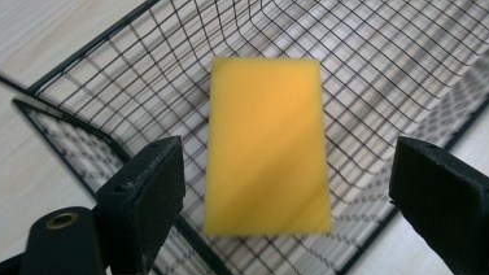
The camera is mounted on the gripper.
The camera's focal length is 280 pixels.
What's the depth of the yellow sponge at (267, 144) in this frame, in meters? 0.156 meters.
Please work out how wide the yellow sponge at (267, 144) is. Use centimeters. 6.5 centimeters.
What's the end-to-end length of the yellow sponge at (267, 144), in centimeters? 9.9 centimeters.
